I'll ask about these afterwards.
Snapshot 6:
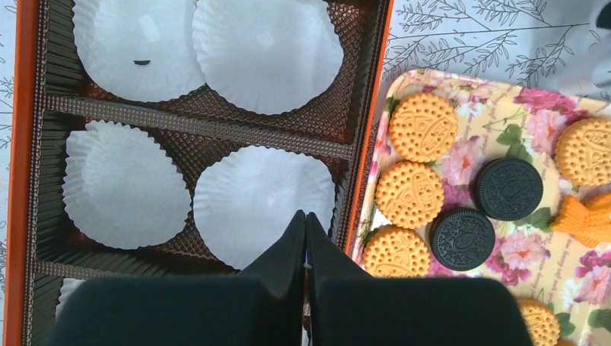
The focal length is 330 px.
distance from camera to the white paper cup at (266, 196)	238 millimeters
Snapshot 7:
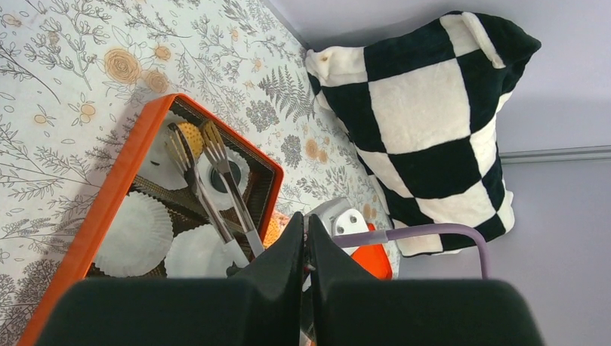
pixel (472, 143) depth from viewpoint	605 millimeters
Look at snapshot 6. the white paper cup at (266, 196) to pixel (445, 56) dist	164 millimeters
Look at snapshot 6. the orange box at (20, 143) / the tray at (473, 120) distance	290 millimeters
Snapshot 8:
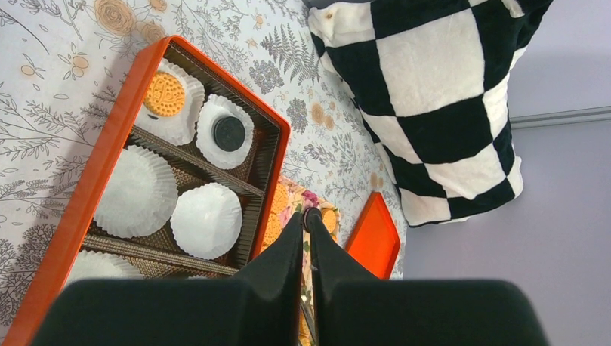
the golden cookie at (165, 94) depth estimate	363 millimeters
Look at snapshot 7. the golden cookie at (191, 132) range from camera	395 millimeters
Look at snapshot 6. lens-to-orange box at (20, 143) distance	189 millimeters
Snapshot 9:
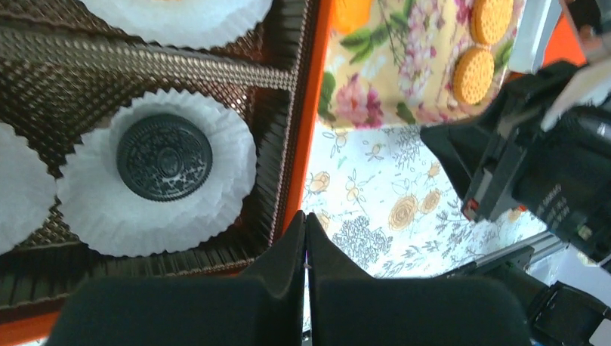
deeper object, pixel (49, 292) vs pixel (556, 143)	pixel (556, 143)
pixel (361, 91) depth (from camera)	236 millimeters
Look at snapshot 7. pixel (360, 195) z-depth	790 millimeters
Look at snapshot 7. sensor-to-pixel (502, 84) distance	578 millimeters
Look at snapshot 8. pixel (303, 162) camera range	577 millimeters
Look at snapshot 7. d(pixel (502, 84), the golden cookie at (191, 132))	540 millimeters
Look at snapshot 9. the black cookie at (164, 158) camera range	163 millimeters
